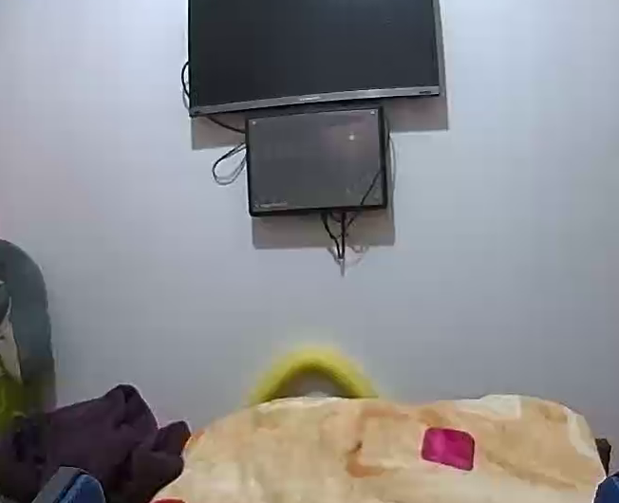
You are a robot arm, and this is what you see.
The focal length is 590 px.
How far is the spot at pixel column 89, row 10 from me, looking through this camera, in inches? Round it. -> Measured from the camera, the spot at pixel column 89, row 10 is 70 inches away.
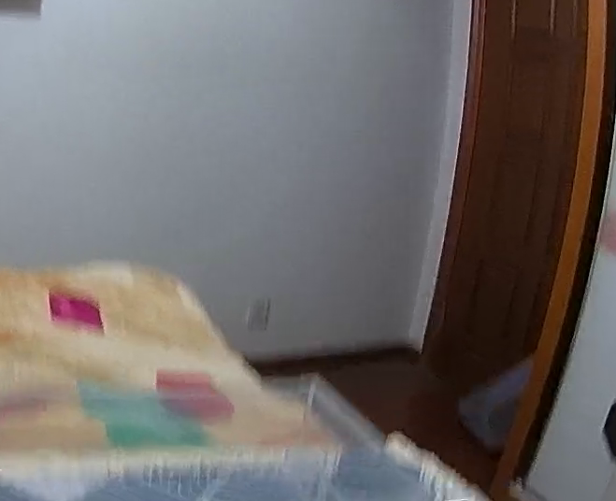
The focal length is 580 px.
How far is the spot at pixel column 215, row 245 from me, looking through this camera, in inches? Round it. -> Measured from the camera, the spot at pixel column 215, row 245 is 74 inches away.
